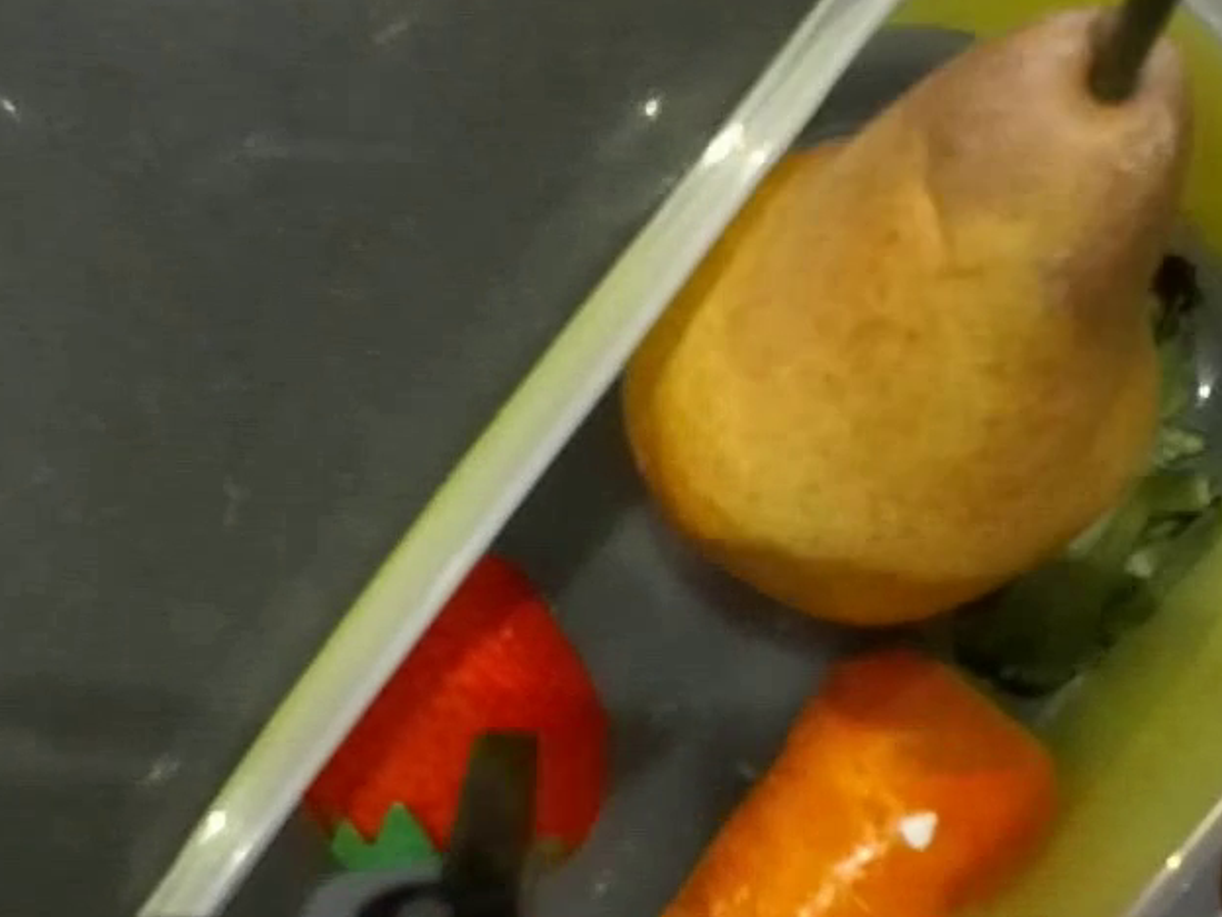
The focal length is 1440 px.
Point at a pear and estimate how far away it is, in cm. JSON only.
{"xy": [925, 353], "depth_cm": 15.7}
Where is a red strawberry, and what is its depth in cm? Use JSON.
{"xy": [496, 690], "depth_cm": 21.5}
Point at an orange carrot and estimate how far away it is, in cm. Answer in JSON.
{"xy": [856, 823], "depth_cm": 20.9}
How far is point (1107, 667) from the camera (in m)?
0.24
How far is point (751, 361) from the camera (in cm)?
17.3
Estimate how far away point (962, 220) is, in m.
0.14
